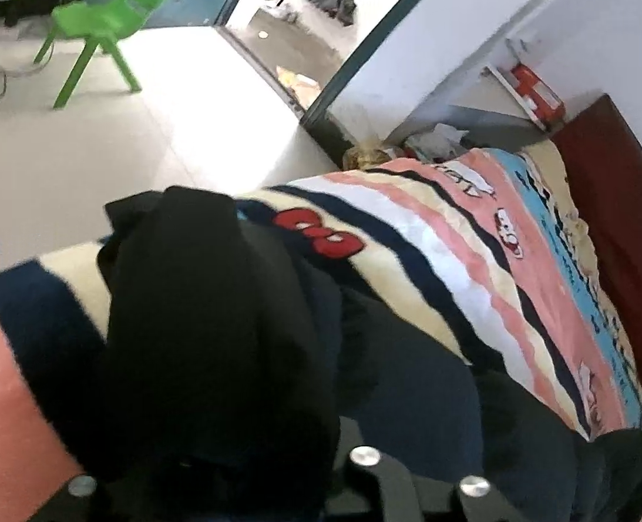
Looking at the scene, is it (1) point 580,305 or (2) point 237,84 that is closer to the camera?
(1) point 580,305

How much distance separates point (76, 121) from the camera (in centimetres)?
76.1

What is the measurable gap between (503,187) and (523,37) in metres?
0.649

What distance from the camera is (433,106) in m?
1.122

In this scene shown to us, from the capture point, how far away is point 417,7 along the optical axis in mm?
919

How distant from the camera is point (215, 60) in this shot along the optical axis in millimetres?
1273

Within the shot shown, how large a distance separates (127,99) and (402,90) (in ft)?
2.830

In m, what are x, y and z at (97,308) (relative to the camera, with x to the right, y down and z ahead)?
(-0.097, 0.019, 0.135)

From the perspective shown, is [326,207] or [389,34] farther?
[389,34]

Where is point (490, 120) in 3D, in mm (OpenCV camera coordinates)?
(687, -567, 1261)

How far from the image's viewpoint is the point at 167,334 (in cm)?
8.3

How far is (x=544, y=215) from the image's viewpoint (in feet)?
3.231

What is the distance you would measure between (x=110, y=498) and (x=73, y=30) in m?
1.051

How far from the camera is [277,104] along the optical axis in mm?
1343

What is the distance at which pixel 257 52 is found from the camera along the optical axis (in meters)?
1.522

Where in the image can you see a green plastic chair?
[107, 21]

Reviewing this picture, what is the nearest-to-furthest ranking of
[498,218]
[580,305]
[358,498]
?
[358,498], [498,218], [580,305]

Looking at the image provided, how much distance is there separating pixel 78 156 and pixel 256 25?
4.877ft
